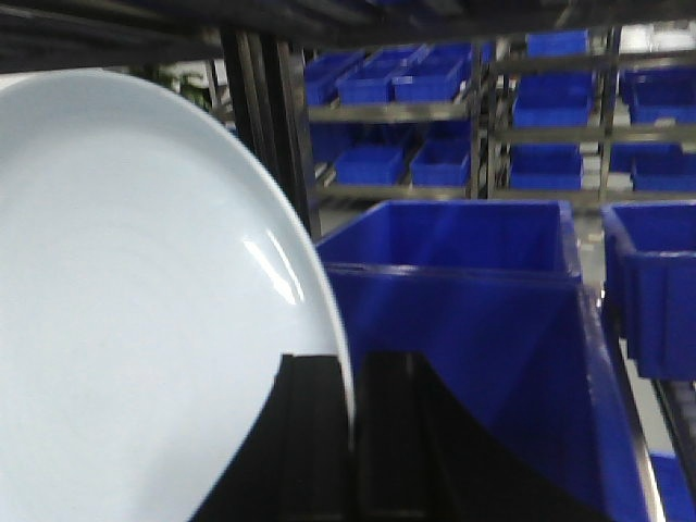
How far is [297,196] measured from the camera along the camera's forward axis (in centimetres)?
85.8

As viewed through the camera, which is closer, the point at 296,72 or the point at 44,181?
the point at 44,181

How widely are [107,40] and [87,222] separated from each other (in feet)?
3.029

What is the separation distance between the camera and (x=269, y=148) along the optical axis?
84.4cm

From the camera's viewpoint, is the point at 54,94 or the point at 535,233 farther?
the point at 535,233

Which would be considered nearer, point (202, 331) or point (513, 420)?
point (202, 331)

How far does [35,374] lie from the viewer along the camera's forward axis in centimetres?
17.3

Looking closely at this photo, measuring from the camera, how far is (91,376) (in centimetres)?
17.3

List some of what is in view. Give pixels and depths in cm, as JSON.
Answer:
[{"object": "blue bin", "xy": [468, 315], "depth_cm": 56.4}, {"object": "white plate", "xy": [132, 306], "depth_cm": 16.9}]

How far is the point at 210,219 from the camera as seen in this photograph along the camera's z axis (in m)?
0.166

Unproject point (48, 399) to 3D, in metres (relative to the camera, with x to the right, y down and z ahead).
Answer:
(-0.095, 0.050, 0.173)

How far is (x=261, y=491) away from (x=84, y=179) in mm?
125

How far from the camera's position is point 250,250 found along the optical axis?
16.7 cm

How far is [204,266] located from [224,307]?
14 millimetres

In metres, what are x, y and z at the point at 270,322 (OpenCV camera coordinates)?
(-0.024, 0.025, 0.165)

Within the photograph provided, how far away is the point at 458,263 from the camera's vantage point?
1010 millimetres

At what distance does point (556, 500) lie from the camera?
0.069 m

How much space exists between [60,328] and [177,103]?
80mm
